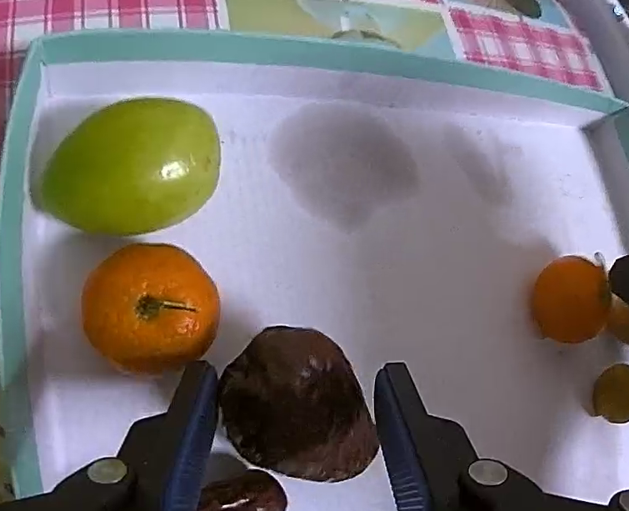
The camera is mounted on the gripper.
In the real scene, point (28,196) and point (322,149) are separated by 103 mm, point to point.
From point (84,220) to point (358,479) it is 113 mm.
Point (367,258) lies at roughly 177 mm from the camera.
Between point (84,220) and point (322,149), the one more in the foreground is point (84,220).
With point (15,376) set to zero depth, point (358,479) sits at 46 mm.
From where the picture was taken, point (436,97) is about 204 mm away.
